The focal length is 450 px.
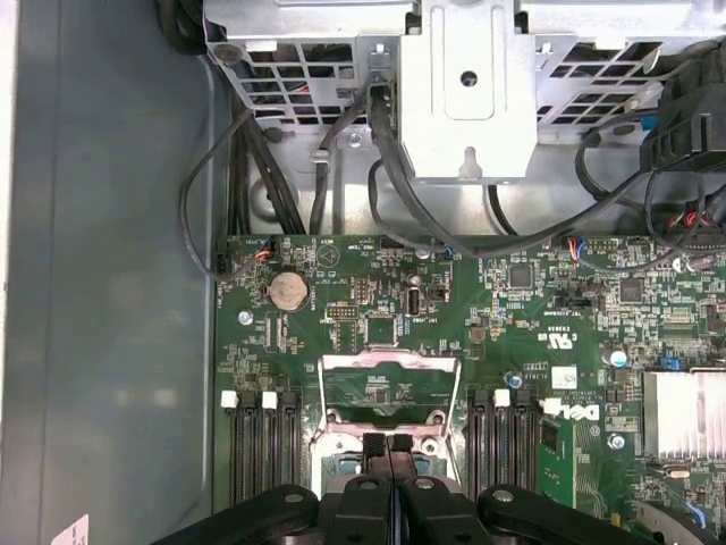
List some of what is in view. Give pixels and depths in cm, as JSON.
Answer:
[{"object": "cpu cover", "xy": [391, 380], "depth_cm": 23.7}]

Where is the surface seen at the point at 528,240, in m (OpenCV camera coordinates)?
(0.086, -0.019, 0.229)

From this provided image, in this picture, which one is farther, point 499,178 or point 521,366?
point 521,366

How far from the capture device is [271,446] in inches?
9.24

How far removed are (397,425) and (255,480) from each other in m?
0.08

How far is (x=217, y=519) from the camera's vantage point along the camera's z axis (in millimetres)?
94

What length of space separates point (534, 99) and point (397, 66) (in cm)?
5.1

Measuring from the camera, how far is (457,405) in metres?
0.23

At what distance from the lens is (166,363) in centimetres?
19.0

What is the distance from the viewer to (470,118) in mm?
160

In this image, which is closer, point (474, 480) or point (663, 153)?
point (663, 153)

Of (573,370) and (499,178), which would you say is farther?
(573,370)

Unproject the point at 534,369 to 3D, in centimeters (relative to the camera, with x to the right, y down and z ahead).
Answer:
(9.2, 4.8, 23.5)

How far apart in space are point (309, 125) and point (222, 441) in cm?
17.7

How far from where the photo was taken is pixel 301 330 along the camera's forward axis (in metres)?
0.24

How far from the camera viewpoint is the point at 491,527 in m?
0.10

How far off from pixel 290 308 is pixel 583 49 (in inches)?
6.79

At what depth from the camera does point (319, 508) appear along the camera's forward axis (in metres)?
0.11
